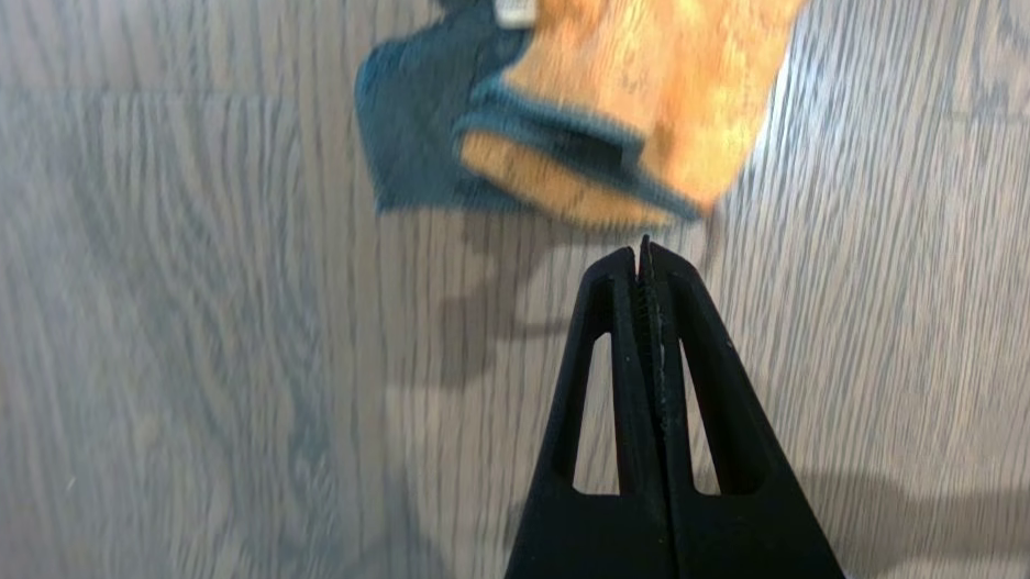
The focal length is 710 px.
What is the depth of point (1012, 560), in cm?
35.7
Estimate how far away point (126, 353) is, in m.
0.31
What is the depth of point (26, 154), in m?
0.28
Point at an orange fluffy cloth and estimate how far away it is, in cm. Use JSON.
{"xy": [610, 124], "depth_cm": 21.7}
